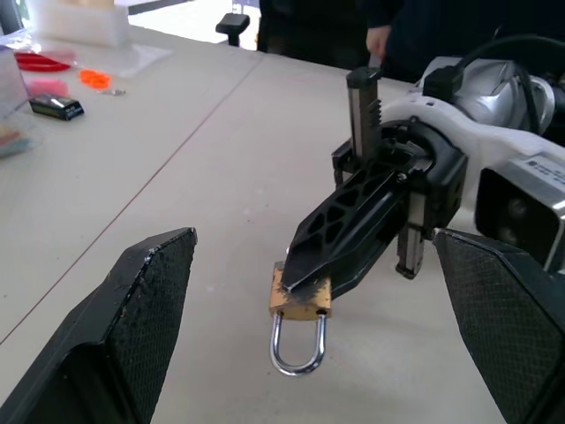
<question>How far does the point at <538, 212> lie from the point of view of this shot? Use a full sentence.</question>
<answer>From where the picture was taken, the point at <538, 212> is about 12.5 cm away.</answer>
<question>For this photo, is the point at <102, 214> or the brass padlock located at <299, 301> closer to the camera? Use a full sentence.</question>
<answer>Weighing the point at <102, 214> against the brass padlock located at <299, 301> for camera distance, the nearer is the brass padlock located at <299, 301>.</answer>
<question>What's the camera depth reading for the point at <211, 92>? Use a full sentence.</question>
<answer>Looking through the camera, the point at <211, 92> is about 49.9 cm away.</answer>
